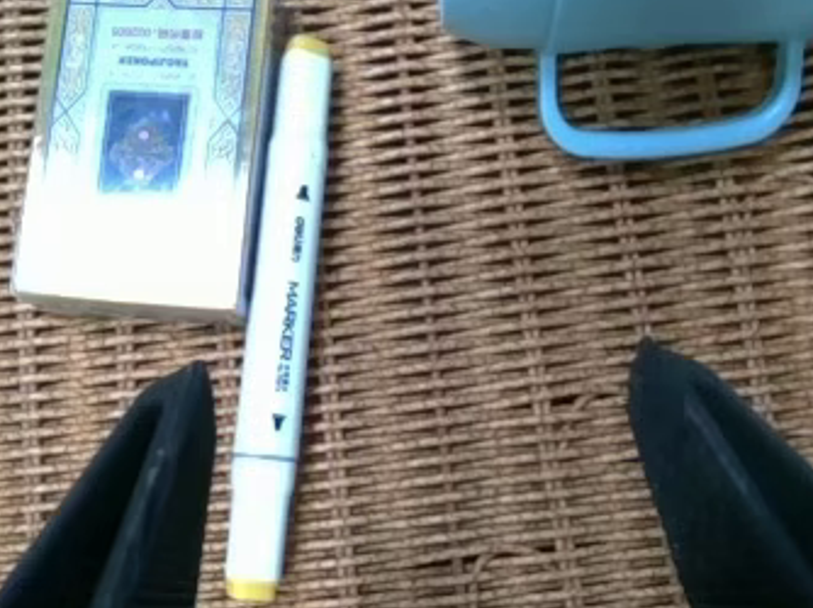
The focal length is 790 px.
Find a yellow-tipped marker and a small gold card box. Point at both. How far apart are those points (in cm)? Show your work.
Yellow-tipped marker: at (276, 312), depth ≈ 20.9 cm
Small gold card box: at (142, 139), depth ≈ 20.8 cm
Offset in the image plane ≈ 5.8 cm
Depth offset = 20.9 − 20.8 = 0.1 cm
Straight-line distance = √(offset in the image plane² + depth offset²) = √(5.8² + 0.1²) = 5.8 cm
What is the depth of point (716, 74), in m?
0.225
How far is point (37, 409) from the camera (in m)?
0.224
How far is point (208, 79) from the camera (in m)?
0.208
